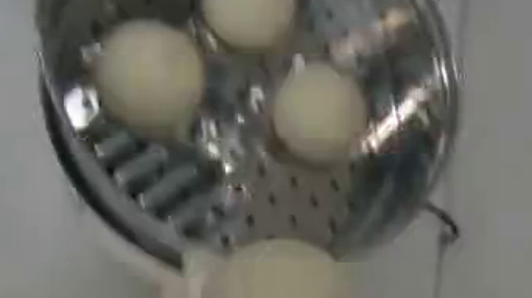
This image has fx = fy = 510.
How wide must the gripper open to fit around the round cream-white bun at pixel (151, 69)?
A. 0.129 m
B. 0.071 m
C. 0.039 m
B.
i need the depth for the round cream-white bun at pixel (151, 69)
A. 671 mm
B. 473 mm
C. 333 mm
C.
